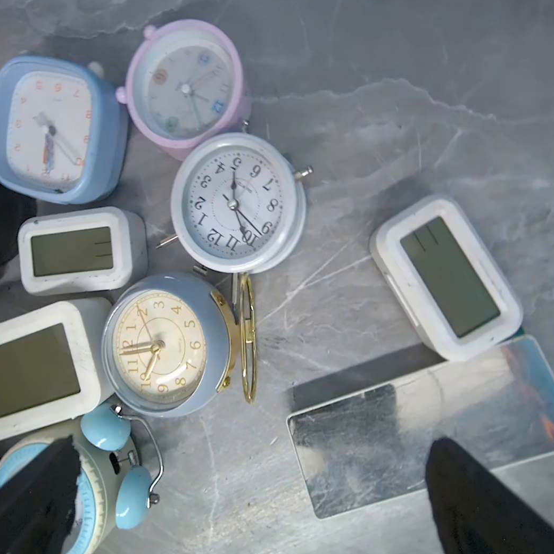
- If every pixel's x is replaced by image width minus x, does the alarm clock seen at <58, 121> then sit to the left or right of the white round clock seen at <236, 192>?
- Right.
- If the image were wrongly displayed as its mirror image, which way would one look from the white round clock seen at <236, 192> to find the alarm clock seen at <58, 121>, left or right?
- Right.
